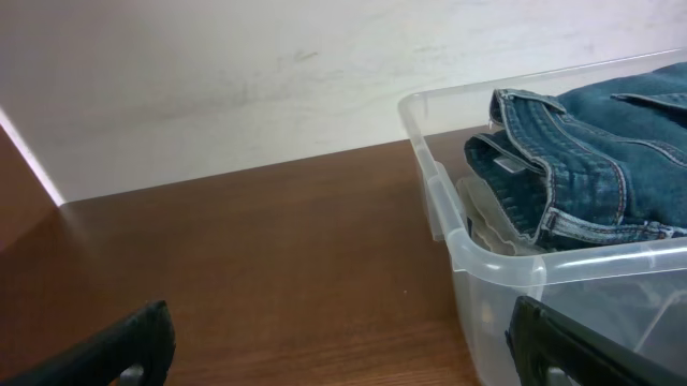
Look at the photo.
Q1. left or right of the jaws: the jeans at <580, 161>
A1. right

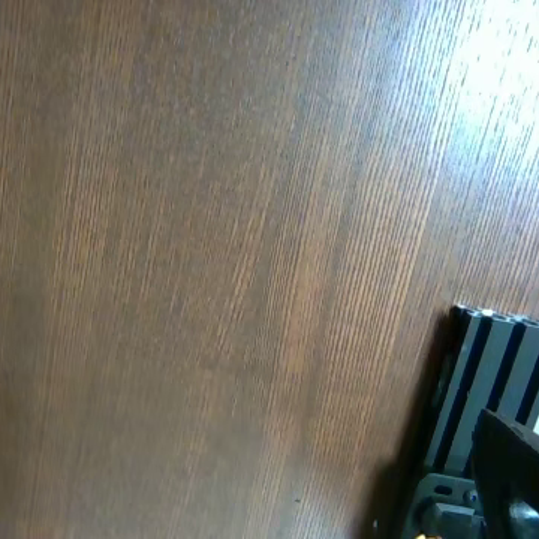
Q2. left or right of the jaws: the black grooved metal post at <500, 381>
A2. right

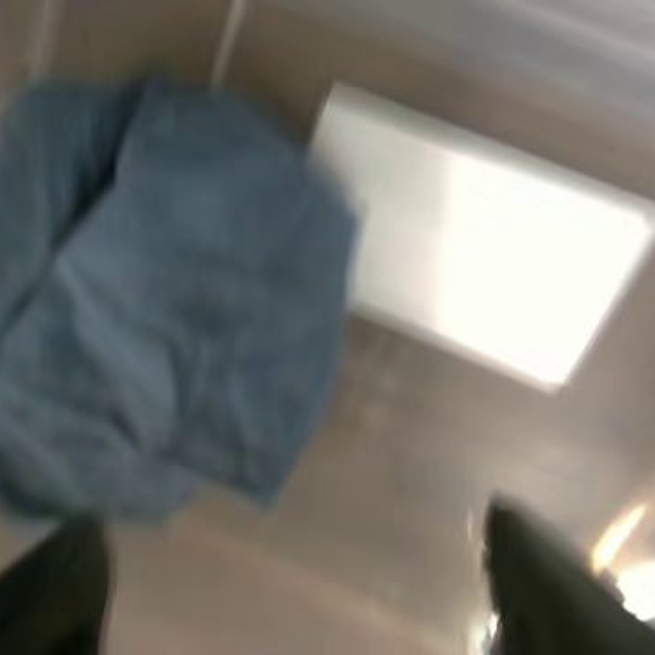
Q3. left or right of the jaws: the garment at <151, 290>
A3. left

